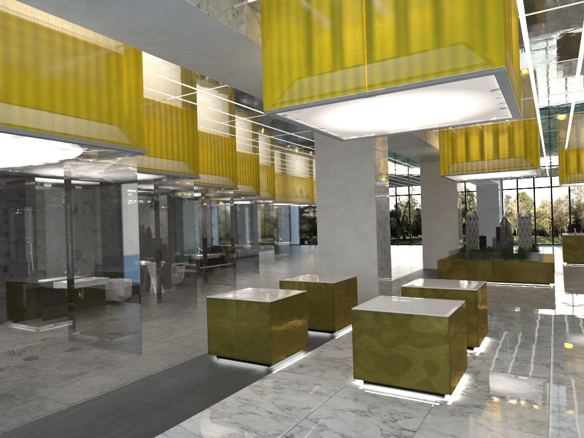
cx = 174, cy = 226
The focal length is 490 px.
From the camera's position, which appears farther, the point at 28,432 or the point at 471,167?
the point at 471,167

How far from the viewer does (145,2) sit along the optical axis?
6.32 m

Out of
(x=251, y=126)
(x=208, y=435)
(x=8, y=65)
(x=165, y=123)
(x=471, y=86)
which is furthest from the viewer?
(x=251, y=126)

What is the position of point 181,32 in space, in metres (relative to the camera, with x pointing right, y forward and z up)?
(0.13, 7.32, 2.92)

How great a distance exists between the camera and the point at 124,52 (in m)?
8.96

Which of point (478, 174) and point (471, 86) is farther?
point (478, 174)

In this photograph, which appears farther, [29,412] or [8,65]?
[8,65]

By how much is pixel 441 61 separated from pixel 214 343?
562 centimetres

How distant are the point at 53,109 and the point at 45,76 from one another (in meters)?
0.51

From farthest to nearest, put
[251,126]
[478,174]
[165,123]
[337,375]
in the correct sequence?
[478,174] > [251,126] > [165,123] > [337,375]

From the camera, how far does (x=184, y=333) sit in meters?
11.1

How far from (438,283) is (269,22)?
6.30 m

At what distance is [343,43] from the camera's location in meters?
6.68

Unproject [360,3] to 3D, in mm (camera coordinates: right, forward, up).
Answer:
(2520, 6530, 2995)

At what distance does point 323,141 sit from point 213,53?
6.50 metres

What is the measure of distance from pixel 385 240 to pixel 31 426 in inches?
427

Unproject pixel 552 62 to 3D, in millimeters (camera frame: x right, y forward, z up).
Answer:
(8492, 10900, 3672)

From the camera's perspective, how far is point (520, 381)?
7.26 meters

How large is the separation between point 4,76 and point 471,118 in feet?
25.0

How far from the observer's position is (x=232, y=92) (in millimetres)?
12639

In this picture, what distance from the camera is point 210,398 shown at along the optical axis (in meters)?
6.87

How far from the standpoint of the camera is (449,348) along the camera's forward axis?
6480 millimetres

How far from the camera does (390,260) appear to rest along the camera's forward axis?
45.4 ft
